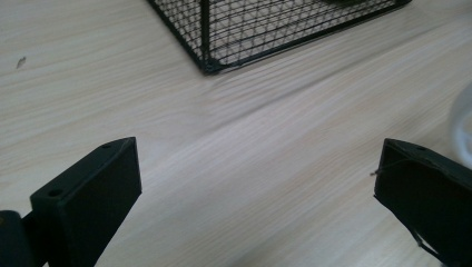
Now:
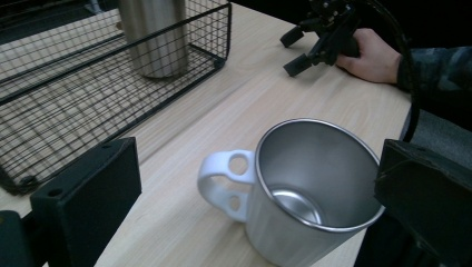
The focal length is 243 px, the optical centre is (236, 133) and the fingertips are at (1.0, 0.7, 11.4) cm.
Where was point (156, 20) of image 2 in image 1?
out of view
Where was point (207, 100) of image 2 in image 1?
[390, 35]
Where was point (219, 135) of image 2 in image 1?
[408, 76]
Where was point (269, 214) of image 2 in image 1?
out of view
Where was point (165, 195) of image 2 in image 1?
[353, 117]
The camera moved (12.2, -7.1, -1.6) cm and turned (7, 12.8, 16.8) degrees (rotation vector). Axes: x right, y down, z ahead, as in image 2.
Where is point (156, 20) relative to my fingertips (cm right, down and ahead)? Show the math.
In image 1: out of view, so can't triangulate
Estimated depth ≈ 29.7 cm
Right of the camera ≈ -9.8 cm
Down from the camera ≈ -14.0 cm
From the fingertips = (right, down, depth) - fingertips = (-9.8, -14.0, 29.7) - (1.0, 0.7, 11.4) = (-10.8, -14.7, 18.3) cm
If I closed now, would that point be between the fingertips? no
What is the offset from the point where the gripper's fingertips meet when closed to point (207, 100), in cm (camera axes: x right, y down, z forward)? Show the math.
In image 1: (390, 35)
Lens distortion: small
Without the rotation = (390, 35) rotated by (-7, -12.8, -16.8) degrees = (293, 48)
Parallax in x = 293 - 207 = 86 px
Pixels from centre = 293 - 236 = 57 px
Depth = (focal length × move right - pixels from centre × move ahead) / parallax = (243 × 12.2 - 57 × (-1.6)) / 86 = (2964.6 - (-91.2)) / 86 = 3055.8 / 86 = 35.5 cm
Right of the camera = (x - centre x) × depth / focal length = (207 - 236) × 35.5 / 243 = -4.2 cm
Down from the camera = (y - centre y) × depth / focal length = (100 - 133) × 35.5 / 243 = -4.8 cm
From the fingertips = (right, down, depth) - fingertips = (-4.2, -4.8, 35.5) - (1.0, 0.7, 11.4) = (-5.2, -5.5, 24.1) cm
If I closed now, would that point be between the fingertips? no
